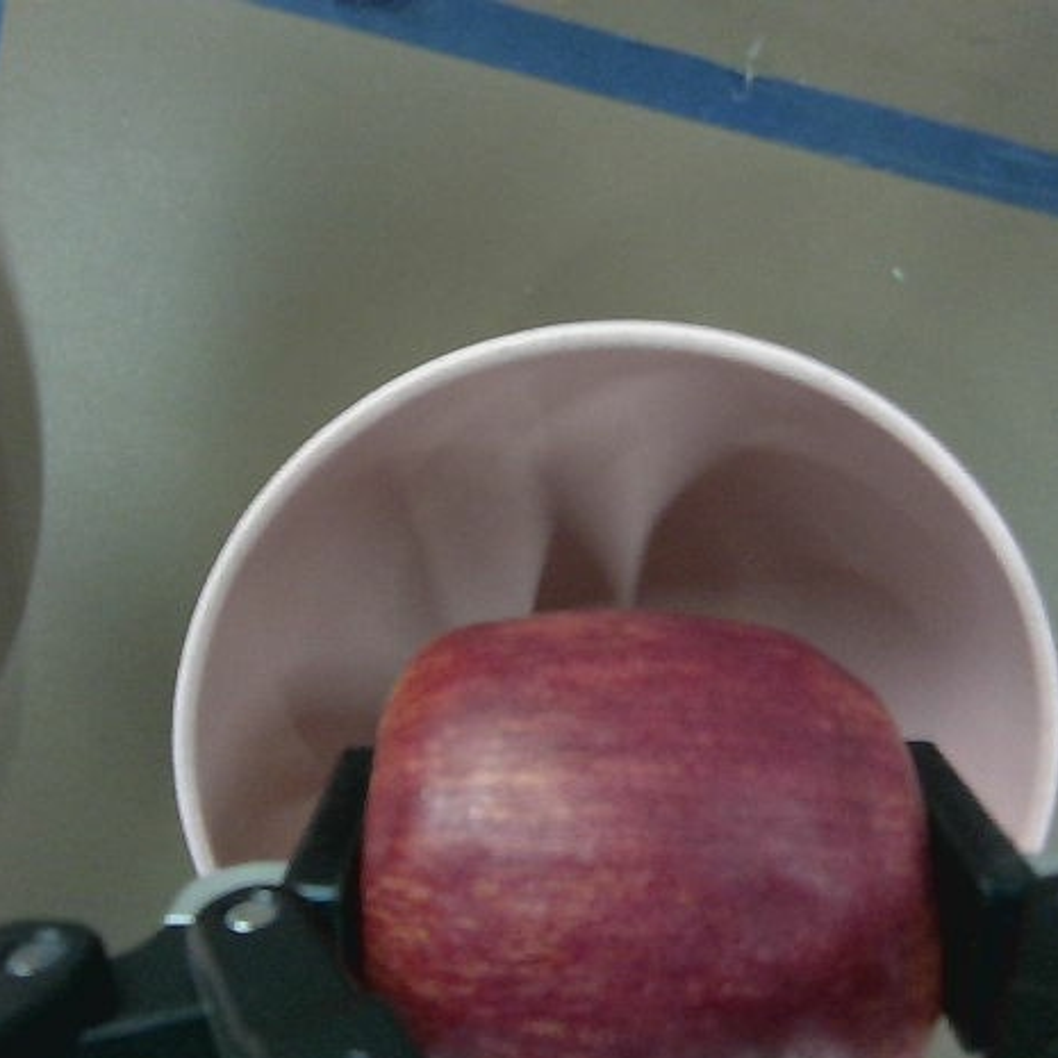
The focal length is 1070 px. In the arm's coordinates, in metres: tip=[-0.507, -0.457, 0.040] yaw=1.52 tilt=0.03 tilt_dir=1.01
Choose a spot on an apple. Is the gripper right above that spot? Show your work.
Apple: pixel (645, 786)
Going straight down, the gripper lands at: (634, 800)
Gap right in the picture ≈ -0.001 m
Gap up in the picture ≈ 0.019 m
Picture right, in the arm's axes = (cos(yaw), sin(yaw)) = (cos(1.52), sin(1.52)) = (0.051, 0.999)
Picture up, in the arm's axes = (-sin(yaw), cos(yaw)) = (-0.999, 0.051)
Move = gap right · picture right + gap up · picture up = -0.001 · (0.051, 0.999) + 0.019 · (-0.999, 0.051) = (-0.019, 0.000) m
Goal = tip + move = (-0.507, -0.457) + (-0.019, 0.000) = (-0.526, -0.457) m
Length of the move = √((-0.019)² + 0.000²) = 0.019 m
Lined up (within 0.02 m)? 0.019 < 0.02, so yes
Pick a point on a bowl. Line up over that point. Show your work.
Bowl: pixel (494, 490)
Going straight down, the gripper lands at: (634, 800)
Gap right in the picture ≈ -0.022 m
Gap up in the picture ≈ 0.040 m
Picture right, in the arm's axes = (cos(yaw), sin(yaw)) = (cos(1.52), sin(1.52)) = (0.051, 0.999)
Picture up, in the arm's axes = (-sin(yaw), cos(yaw)) = (-0.999, 0.051)
Move = gap right · picture right + gap up · picture up = -0.022 · (0.051, 0.999) + 0.040 · (-0.999, 0.051) = (-0.041, -0.020) m
Goal = tip + move = (-0.507, -0.457) + (-0.041, -0.020) = (-0.548, -0.477) m
Length of the move = √((-0.041)² + (-0.020)²) = 0.046 m
Already lined up (within 0.02 m)? 0.046 ≥ 0.02, so no
